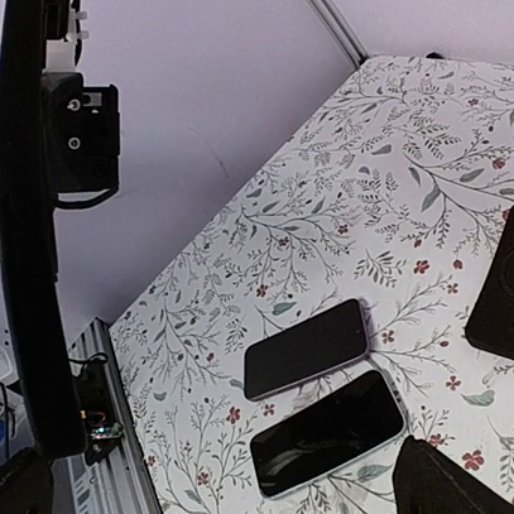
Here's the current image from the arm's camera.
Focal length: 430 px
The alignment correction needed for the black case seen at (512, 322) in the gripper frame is 9 in to the right and 3 in down.
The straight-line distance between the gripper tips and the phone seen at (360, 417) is 11 in.
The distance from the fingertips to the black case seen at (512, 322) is 12 in.
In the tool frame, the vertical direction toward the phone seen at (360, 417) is down.
